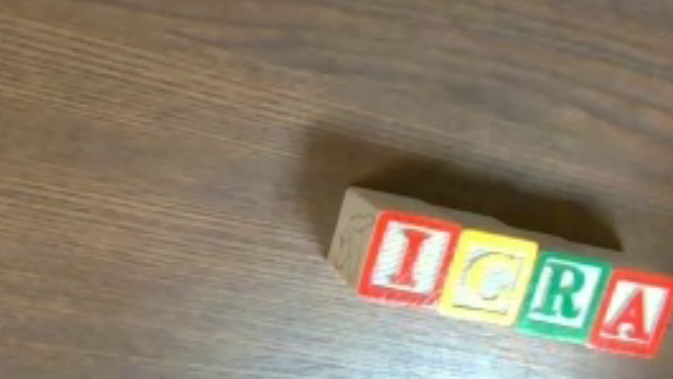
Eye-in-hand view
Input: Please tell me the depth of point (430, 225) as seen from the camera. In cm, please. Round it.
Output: roughly 27 centimeters
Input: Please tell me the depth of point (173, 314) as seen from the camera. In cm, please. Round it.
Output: roughly 28 centimeters
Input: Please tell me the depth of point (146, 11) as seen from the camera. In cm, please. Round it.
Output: roughly 25 centimeters
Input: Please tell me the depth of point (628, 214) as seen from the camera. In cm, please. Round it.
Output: roughly 33 centimeters
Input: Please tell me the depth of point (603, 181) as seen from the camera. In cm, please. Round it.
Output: roughly 32 centimeters
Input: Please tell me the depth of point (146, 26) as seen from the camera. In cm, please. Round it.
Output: roughly 26 centimeters
